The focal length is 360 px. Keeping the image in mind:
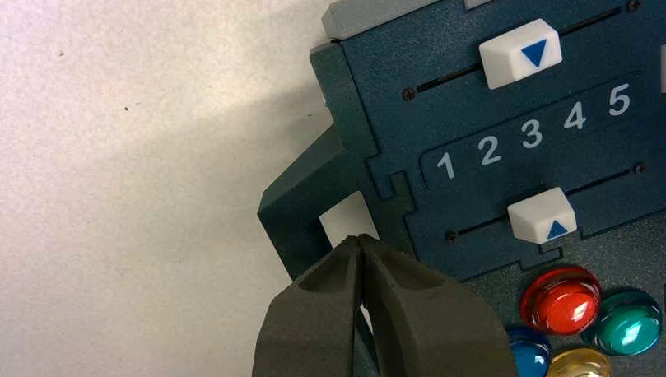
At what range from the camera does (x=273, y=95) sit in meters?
0.195

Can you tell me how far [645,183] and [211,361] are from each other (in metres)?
0.279

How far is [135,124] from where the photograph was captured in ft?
0.643

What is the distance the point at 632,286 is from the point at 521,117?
0.096 m

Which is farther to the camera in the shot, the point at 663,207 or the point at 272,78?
the point at 272,78

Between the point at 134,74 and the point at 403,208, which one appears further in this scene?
the point at 134,74

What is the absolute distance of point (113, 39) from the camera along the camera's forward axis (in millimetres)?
179

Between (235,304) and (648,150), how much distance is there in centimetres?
23.5

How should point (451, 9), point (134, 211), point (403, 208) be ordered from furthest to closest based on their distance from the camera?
point (134, 211), point (403, 208), point (451, 9)

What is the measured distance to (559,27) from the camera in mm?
106

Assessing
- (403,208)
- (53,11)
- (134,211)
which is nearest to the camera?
(403,208)

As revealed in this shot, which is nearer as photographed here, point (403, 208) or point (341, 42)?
point (341, 42)

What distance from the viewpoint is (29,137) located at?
19.5 centimetres

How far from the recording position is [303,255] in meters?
0.132

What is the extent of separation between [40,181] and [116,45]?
0.094 m

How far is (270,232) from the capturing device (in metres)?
0.127

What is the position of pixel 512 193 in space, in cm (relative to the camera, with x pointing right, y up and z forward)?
(6.4, -0.2, 12.7)

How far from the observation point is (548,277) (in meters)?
0.142

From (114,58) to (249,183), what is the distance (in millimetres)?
95

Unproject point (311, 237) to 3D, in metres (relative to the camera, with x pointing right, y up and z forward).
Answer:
(-0.008, -0.018, 0.130)

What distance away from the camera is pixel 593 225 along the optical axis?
0.443ft

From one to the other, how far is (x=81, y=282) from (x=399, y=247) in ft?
0.715

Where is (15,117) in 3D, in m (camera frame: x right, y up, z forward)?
(-0.171, 0.038, 0.191)
